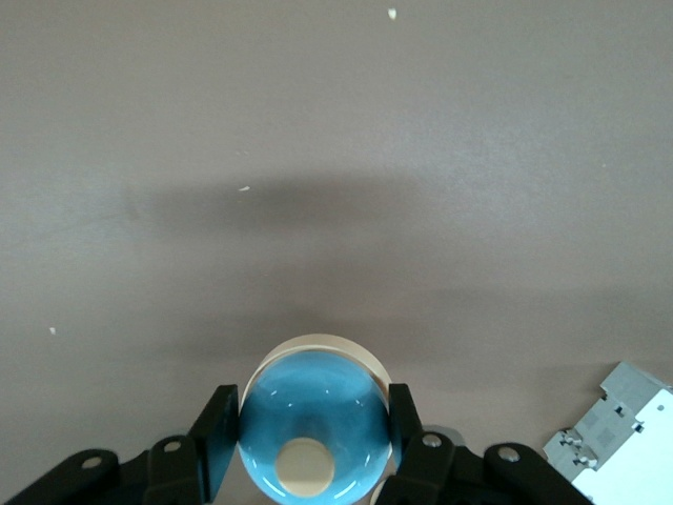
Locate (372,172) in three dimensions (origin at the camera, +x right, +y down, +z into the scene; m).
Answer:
(0.020, -0.047, 0.235)

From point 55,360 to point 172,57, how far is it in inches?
8.50

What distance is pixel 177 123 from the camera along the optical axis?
9.60 inches

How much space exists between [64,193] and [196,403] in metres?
0.161

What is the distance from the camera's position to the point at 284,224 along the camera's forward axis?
24.5 centimetres

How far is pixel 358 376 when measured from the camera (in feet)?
0.478

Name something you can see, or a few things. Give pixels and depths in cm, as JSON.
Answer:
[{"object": "bell", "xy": [314, 429], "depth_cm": 13.2}]

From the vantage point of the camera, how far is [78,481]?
9.7 cm

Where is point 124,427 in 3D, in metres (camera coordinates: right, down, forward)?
(-0.148, 0.120, 0.279)

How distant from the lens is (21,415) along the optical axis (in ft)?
0.939

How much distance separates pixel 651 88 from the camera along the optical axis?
21.2 centimetres

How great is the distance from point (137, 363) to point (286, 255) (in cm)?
12.8

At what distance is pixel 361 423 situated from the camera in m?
0.137

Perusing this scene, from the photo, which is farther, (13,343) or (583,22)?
(13,343)

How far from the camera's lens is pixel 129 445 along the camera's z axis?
0.919 feet

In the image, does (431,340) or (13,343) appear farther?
(13,343)

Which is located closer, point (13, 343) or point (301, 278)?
point (301, 278)

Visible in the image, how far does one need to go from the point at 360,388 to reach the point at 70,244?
225 millimetres
